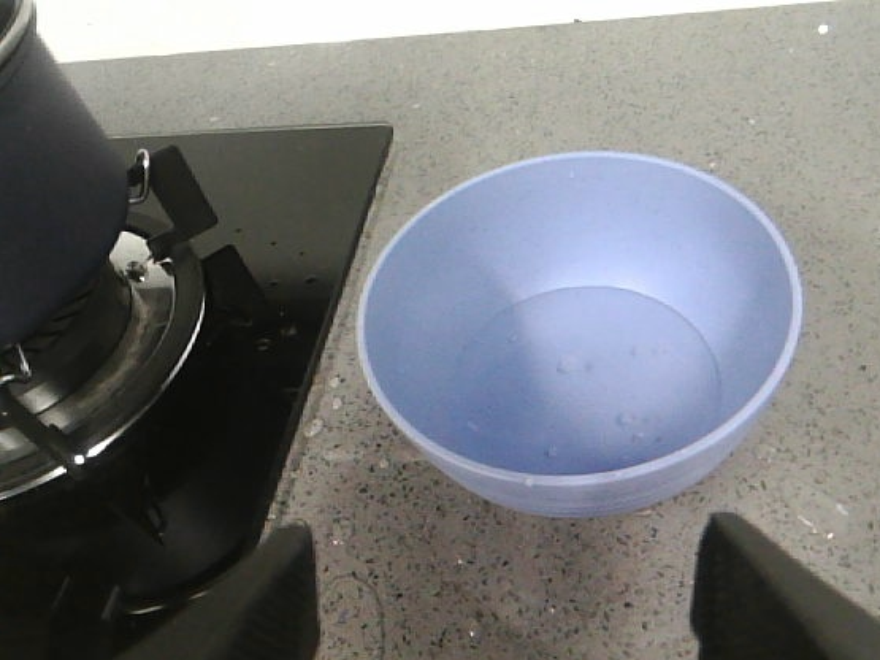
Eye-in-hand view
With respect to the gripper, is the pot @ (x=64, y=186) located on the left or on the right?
left

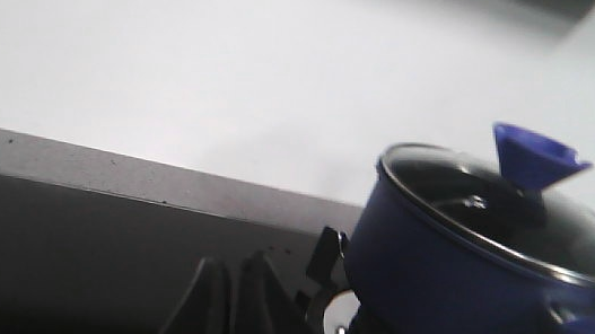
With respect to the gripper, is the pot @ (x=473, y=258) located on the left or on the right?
right

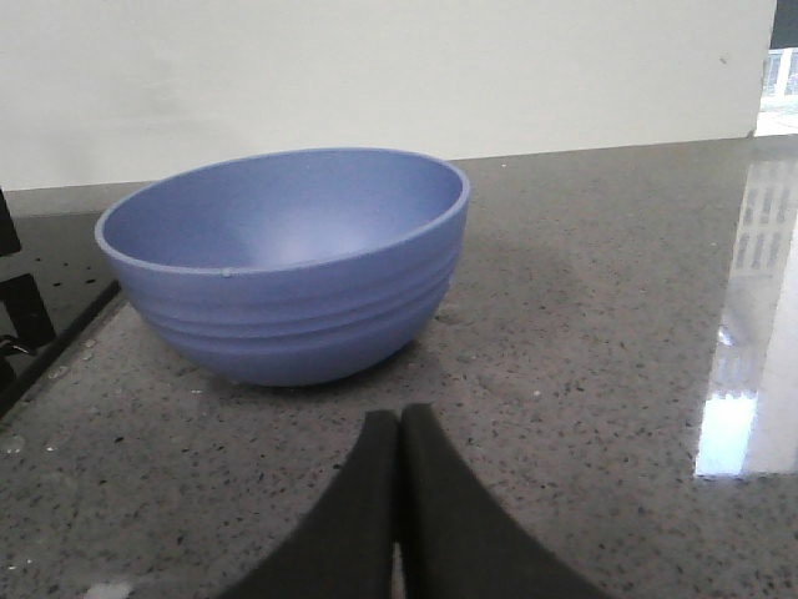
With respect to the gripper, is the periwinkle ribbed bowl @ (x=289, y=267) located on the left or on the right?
left

